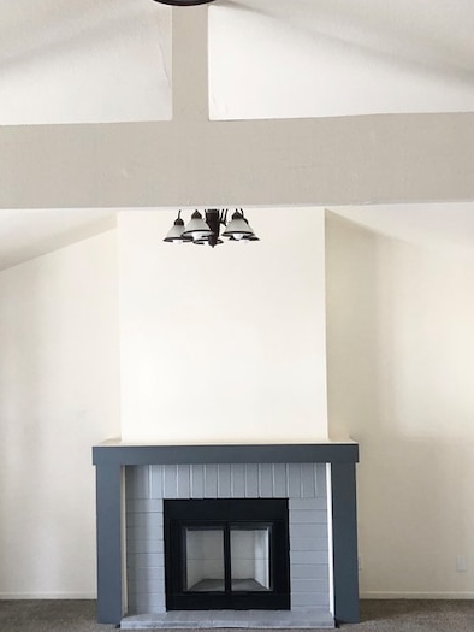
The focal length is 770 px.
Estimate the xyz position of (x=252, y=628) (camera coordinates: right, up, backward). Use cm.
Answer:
(10, -211, -509)

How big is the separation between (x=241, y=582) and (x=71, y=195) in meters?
3.61

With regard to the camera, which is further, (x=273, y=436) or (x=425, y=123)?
(x=273, y=436)

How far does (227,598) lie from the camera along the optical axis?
17.6 feet

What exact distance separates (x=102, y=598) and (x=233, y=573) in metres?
0.97

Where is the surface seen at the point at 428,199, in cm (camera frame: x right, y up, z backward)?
(72, 44, -298)

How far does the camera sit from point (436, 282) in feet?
19.8

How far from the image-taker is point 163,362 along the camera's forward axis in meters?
5.58

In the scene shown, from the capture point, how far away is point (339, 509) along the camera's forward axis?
5308 mm

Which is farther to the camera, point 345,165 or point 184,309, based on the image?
point 184,309

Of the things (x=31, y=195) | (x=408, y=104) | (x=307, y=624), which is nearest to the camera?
(x=31, y=195)

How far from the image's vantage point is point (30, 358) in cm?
601

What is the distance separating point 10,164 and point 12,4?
21.9 inches

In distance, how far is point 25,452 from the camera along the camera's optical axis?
19.5 feet

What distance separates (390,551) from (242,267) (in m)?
2.46

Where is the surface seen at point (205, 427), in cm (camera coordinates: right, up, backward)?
(-23, -81, -554)

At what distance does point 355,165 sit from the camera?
2.94m

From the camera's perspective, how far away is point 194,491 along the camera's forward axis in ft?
17.9

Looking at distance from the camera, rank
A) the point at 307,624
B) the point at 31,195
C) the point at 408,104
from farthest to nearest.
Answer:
1. the point at 307,624
2. the point at 408,104
3. the point at 31,195

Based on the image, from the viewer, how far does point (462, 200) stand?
9.81ft

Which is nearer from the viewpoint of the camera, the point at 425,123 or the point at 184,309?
the point at 425,123

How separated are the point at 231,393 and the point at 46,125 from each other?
3.02m

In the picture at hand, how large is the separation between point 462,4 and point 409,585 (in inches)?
177
